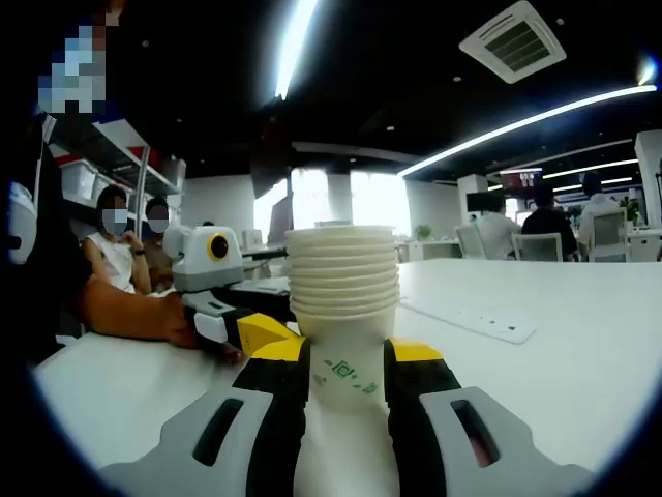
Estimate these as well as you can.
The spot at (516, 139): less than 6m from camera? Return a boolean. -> True
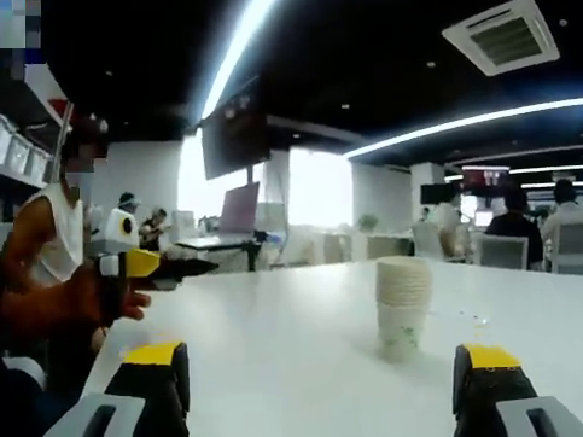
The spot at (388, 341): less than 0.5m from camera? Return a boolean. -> True
